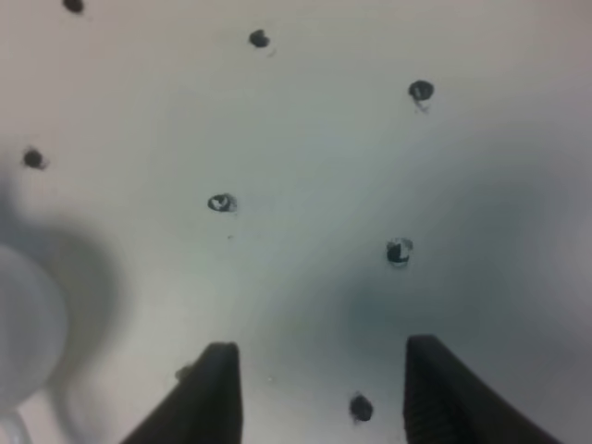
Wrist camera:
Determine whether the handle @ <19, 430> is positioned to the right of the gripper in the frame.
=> Nope.
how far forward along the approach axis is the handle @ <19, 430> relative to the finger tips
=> 0.085 metres.
